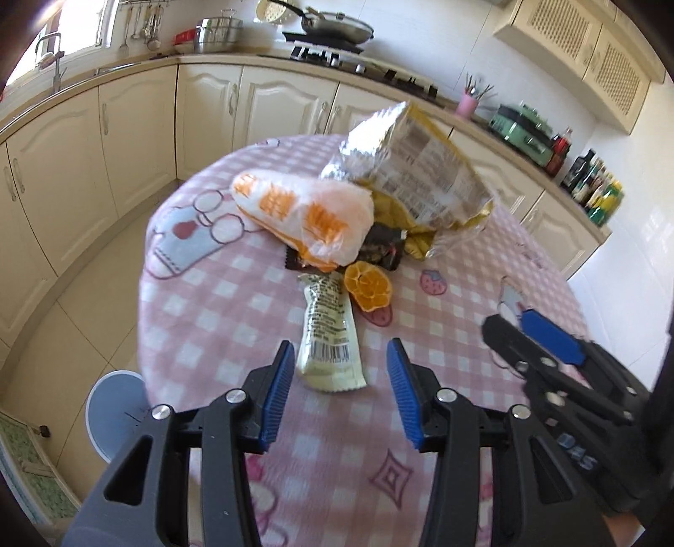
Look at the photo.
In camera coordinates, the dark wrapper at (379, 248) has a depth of 0.189 m.
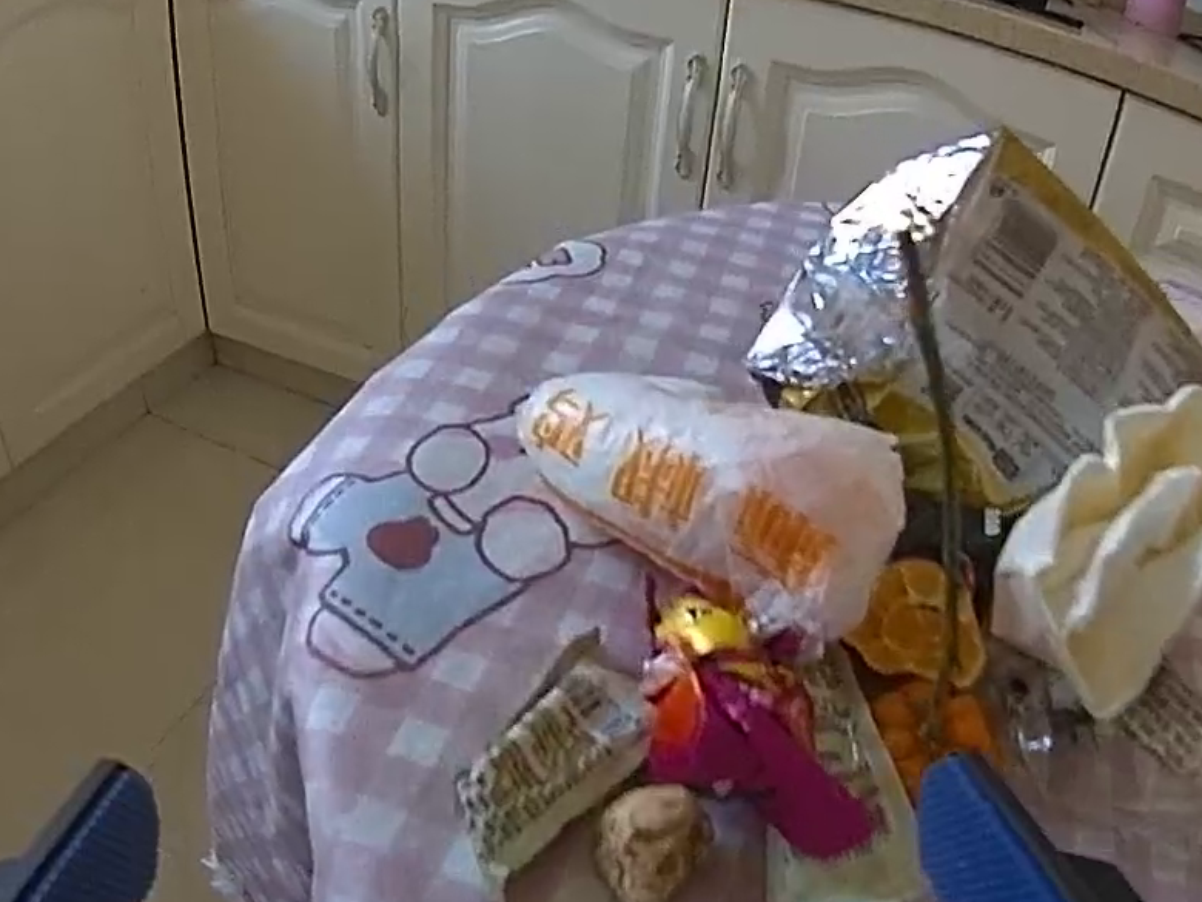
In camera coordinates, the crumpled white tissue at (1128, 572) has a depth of 0.174 m.
